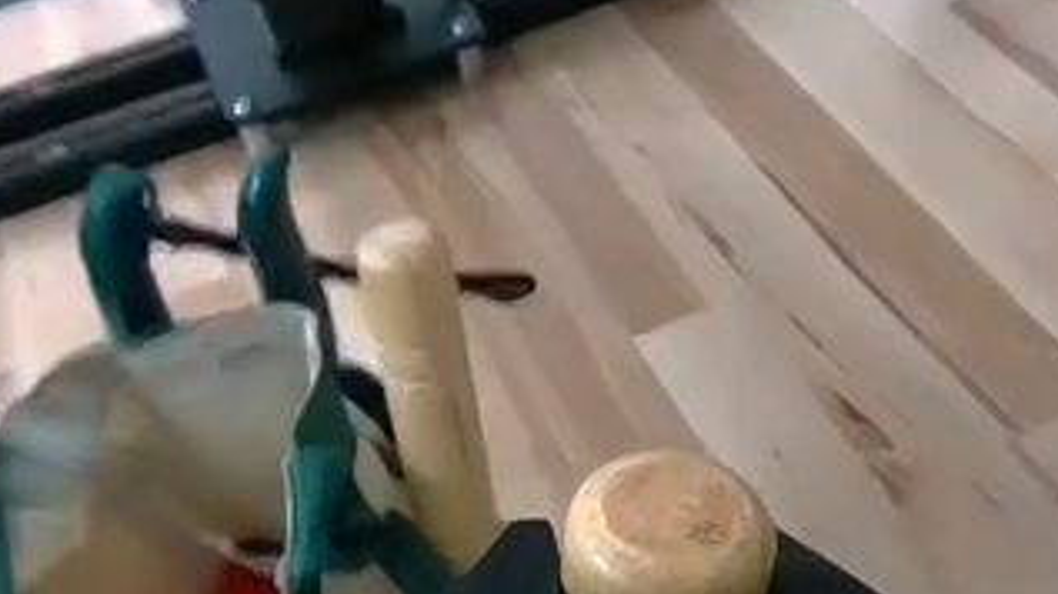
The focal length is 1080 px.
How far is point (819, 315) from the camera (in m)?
0.406
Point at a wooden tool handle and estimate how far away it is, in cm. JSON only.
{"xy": [405, 271], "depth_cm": 19.9}
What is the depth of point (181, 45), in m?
0.531
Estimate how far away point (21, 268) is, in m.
0.473
